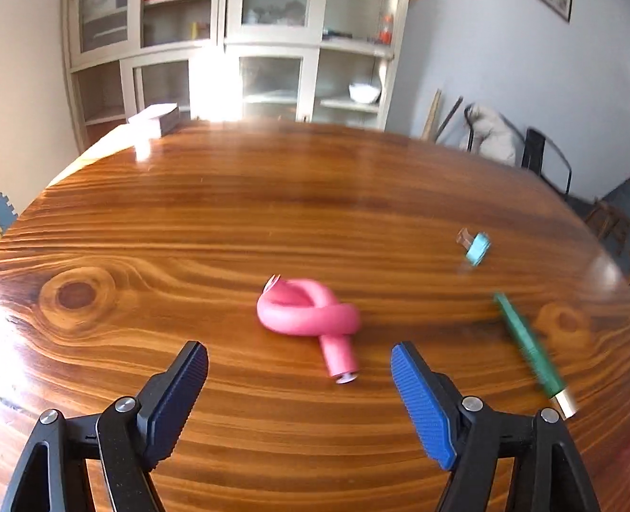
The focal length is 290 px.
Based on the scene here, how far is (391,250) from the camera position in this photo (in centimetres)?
26.4

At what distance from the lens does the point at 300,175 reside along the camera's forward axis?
0.35 metres

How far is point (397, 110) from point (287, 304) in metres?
1.92

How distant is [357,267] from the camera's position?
24.0 centimetres

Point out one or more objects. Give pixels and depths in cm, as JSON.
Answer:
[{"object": "wooden table", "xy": [199, 217], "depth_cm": 26.5}]

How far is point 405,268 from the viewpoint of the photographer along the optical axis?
24.7 cm

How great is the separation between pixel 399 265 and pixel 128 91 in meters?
1.54

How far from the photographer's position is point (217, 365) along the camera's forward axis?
0.528 feet

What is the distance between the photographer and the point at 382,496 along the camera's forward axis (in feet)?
0.37

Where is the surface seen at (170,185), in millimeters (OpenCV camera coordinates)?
(-168, -84, 306)

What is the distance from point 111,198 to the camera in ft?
0.92

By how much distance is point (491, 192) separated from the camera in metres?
0.42

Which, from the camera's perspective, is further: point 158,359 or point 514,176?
point 514,176

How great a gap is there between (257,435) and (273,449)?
0.039ft

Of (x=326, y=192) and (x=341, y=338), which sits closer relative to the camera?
(x=341, y=338)

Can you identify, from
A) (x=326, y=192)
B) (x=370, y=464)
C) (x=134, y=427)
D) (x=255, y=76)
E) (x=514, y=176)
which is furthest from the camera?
(x=255, y=76)

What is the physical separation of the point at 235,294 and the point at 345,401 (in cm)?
10.6

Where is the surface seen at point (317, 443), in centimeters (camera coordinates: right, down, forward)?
(0.3, 10.0, 13.4)
